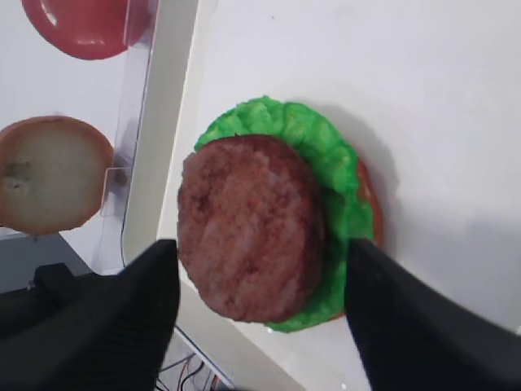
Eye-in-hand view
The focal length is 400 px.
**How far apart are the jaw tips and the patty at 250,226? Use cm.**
4.0 cm.

